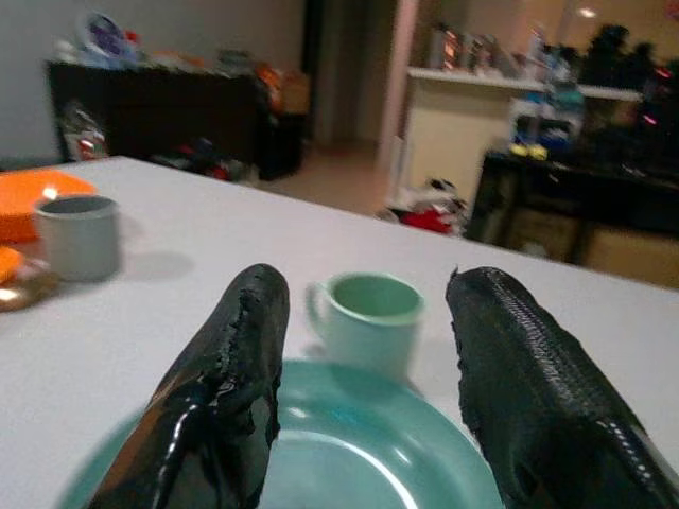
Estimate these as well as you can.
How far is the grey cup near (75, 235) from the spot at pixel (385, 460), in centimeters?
I'd say 40.6 cm.
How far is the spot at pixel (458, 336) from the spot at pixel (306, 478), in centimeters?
I'd say 23.6 cm.
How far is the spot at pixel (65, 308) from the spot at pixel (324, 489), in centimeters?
I'd say 34.2 cm.
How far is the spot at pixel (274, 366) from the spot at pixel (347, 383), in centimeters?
I'd say 26.4 cm.
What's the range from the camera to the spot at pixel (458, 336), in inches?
Roughly 3.7 in.
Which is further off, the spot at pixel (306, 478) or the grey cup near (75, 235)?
Farther: the grey cup near (75, 235)
